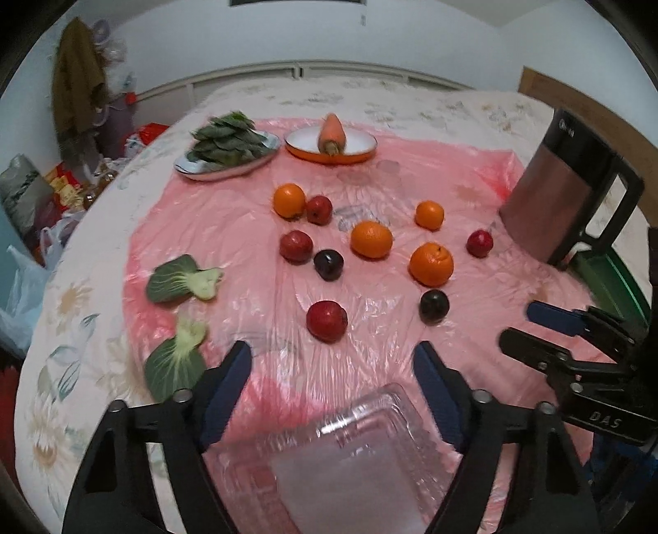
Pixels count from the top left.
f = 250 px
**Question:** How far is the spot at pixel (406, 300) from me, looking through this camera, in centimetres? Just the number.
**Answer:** 22.5

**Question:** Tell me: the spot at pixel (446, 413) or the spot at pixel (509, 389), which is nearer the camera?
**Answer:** spot at pixel (446, 413)

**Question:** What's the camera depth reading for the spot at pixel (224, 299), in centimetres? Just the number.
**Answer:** 21.1

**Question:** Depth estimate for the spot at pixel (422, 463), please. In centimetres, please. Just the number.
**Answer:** 13.5

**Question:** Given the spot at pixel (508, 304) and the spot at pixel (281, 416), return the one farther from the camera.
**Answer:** spot at pixel (508, 304)

